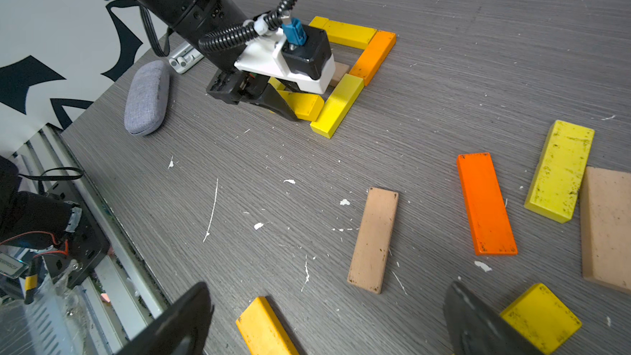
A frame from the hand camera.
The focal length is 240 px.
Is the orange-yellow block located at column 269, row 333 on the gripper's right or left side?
left
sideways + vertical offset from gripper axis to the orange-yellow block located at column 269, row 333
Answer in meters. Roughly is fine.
0.06 to the left, then 0.15 down
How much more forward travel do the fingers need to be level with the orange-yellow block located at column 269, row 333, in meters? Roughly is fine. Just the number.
0.07
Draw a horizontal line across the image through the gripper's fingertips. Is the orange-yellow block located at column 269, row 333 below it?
yes
